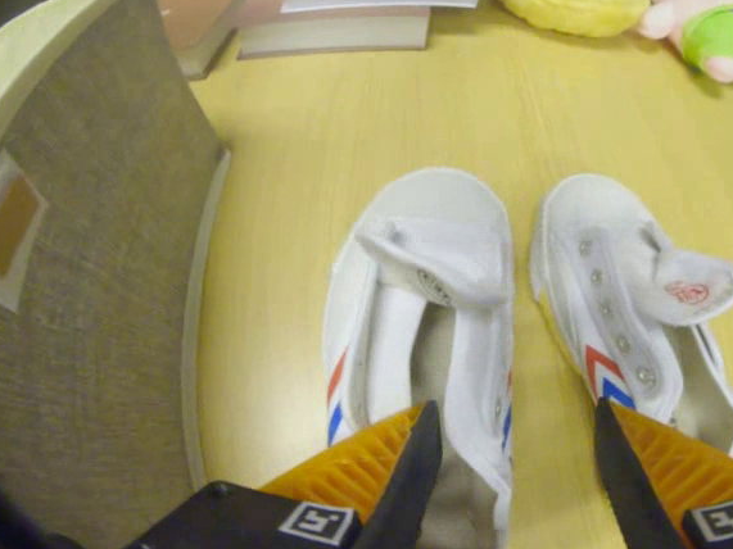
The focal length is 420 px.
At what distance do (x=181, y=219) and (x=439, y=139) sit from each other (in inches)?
7.32

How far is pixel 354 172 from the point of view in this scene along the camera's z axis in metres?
0.273

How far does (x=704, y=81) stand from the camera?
0.990ft

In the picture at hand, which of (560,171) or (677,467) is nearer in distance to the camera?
(677,467)

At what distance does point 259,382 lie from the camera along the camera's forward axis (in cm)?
22.5

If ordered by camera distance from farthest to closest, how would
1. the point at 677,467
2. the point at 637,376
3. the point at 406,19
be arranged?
the point at 406,19 → the point at 637,376 → the point at 677,467

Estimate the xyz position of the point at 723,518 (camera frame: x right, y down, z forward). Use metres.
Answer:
(0.061, 0.060, 0.046)

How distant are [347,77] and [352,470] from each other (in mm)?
316

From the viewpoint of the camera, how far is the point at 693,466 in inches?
2.95

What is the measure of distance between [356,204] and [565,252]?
0.435 feet

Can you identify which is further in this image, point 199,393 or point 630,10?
point 630,10

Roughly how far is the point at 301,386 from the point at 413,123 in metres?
0.216

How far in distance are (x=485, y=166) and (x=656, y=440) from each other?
0.757 ft

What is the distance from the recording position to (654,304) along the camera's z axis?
0.462 feet

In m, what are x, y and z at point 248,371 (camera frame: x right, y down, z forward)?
(-0.071, 0.061, 0.228)

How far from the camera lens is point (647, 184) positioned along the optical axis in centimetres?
25.8

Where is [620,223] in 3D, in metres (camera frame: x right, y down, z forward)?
(0.126, -0.029, 0.182)

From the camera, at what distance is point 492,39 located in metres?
0.330

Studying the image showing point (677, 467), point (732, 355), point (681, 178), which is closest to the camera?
point (677, 467)

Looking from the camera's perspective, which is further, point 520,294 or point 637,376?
point 520,294

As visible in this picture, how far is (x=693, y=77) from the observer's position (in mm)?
304

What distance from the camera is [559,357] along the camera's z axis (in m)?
0.215

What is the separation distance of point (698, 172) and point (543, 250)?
20.1 centimetres
